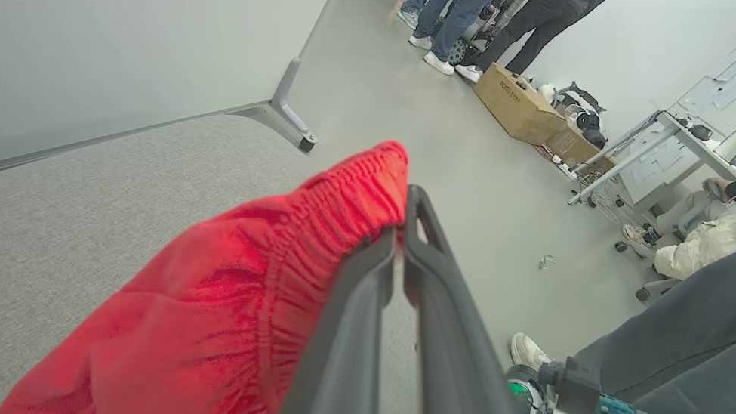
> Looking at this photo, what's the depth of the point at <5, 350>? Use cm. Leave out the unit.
27.2
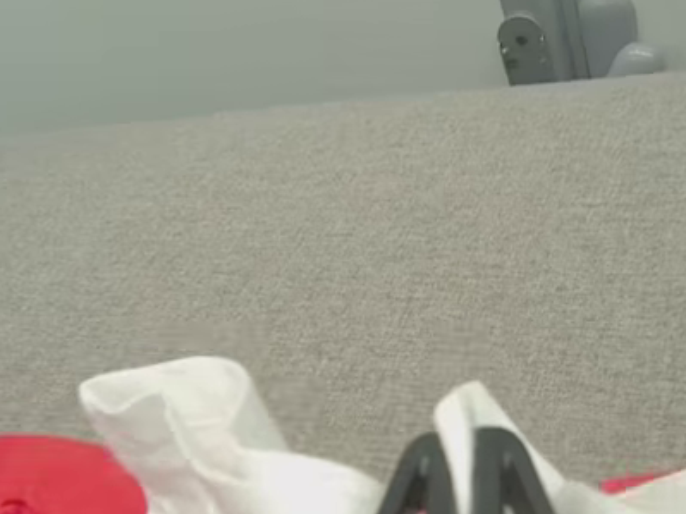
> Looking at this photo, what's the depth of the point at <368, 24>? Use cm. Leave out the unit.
71.6
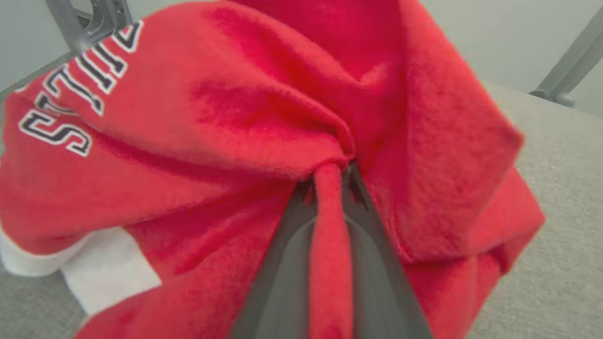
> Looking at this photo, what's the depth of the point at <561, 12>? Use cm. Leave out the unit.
43.0
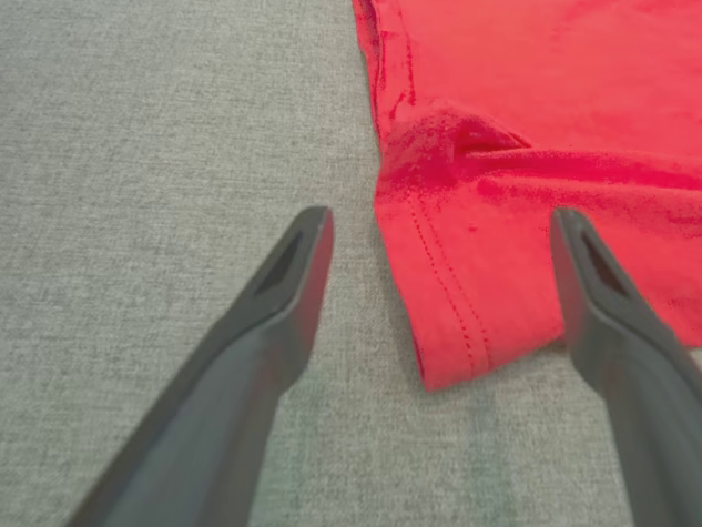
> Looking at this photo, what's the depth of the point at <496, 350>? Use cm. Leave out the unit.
15.1
